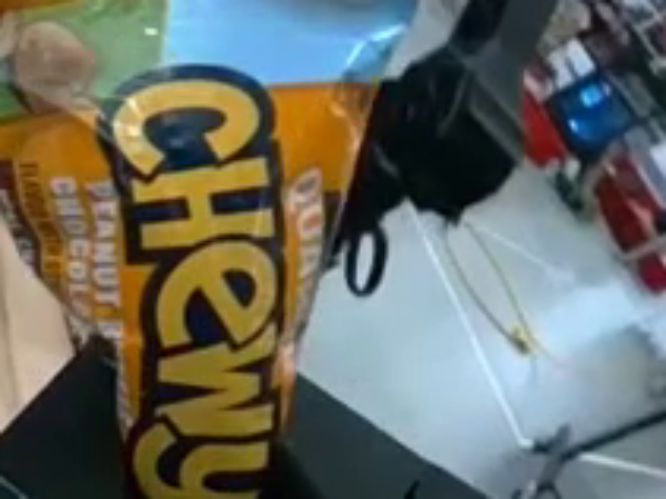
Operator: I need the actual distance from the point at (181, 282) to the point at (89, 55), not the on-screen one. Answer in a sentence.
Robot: The distance is about 0.02 m.
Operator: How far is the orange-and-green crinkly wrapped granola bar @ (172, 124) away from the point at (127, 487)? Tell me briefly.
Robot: Best guess: 0.03 m.
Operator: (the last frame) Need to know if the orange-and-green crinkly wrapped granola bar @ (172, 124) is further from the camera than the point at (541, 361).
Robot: no
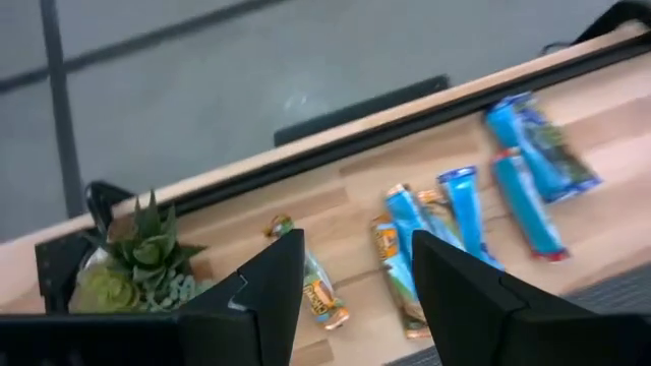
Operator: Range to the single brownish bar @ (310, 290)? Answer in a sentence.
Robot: Its depth is about 0.34 m.
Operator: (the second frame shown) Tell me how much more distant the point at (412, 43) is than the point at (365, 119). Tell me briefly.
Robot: About 1.00 m.
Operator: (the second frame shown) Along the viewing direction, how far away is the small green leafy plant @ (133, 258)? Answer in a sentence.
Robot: The small green leafy plant @ (133, 258) sits about 0.29 m away.
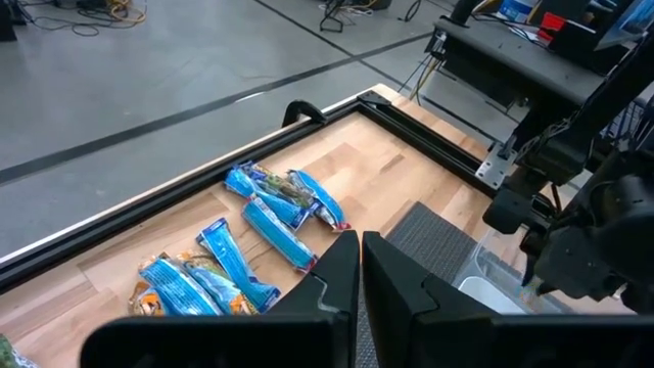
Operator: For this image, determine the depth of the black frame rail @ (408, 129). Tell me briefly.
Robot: Somewhere near 0.70 m.
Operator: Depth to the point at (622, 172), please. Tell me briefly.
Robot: Approximately 0.29 m.
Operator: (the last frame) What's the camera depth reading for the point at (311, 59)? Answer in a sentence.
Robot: It's roughly 2.76 m from the lens.
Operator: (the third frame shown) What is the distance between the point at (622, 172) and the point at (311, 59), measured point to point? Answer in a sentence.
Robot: The distance is about 2.71 m.
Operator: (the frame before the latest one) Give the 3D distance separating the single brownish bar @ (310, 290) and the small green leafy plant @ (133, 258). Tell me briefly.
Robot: Close to 0.17 m.
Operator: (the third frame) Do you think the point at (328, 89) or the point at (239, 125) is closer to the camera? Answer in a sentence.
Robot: The closer one is the point at (239, 125).
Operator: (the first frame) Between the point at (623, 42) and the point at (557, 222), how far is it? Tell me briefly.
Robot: roughly 0.86 m
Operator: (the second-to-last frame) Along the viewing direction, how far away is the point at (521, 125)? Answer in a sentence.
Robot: It's roughly 0.38 m from the lens.
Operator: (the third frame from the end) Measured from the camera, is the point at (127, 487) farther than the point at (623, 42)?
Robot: no
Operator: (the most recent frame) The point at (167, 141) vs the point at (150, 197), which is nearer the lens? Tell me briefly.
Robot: The point at (150, 197), it seems.
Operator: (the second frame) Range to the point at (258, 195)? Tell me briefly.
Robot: 0.39 m from the camera.
